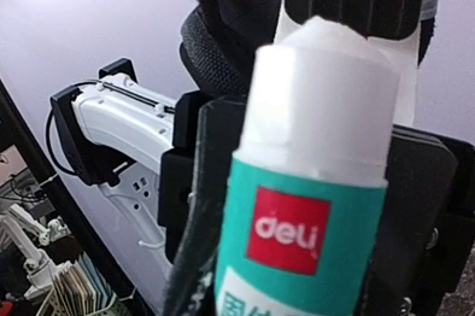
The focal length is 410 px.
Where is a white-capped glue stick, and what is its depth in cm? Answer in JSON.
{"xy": [306, 187], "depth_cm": 5.2}
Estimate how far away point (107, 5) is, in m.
0.593
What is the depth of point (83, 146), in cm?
39.8
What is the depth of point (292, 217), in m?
0.053
